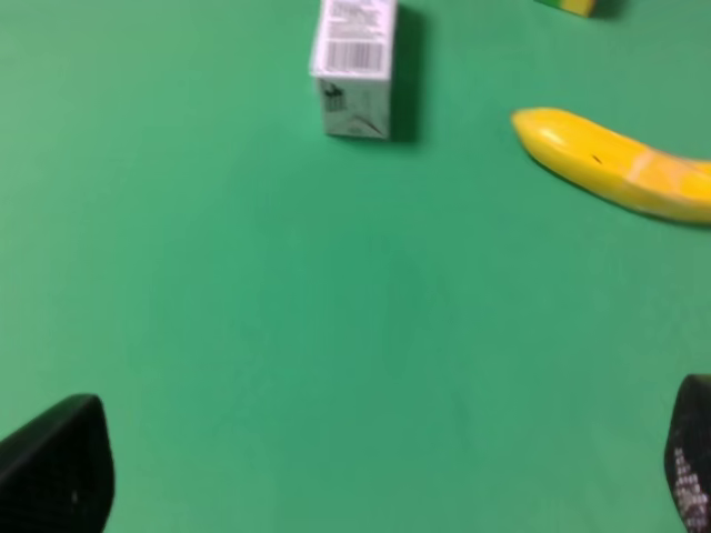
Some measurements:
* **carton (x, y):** (356, 66)
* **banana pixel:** (617, 167)
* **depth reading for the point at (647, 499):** 35 cm
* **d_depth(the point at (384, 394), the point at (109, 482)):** 24 cm
